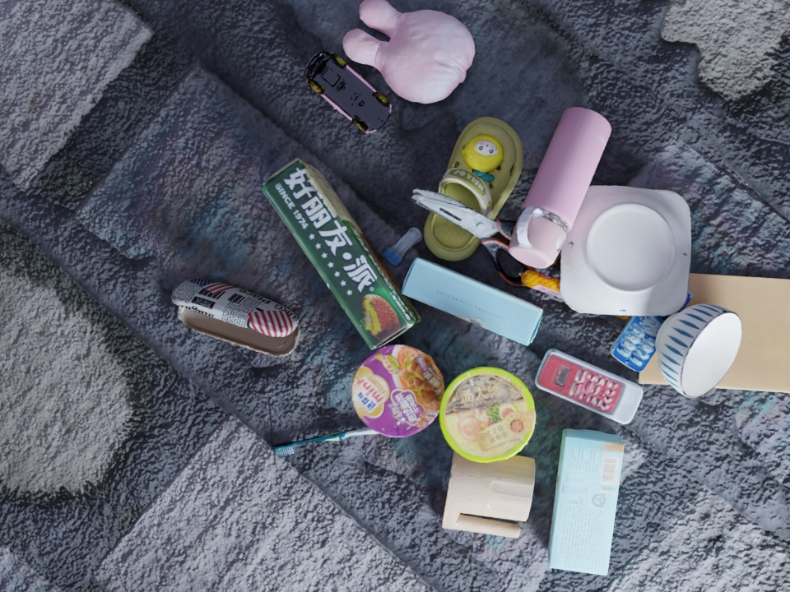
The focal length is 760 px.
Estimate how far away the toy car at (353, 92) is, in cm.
96.9
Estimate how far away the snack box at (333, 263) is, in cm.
93.4
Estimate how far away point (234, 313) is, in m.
0.92
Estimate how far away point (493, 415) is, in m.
0.87
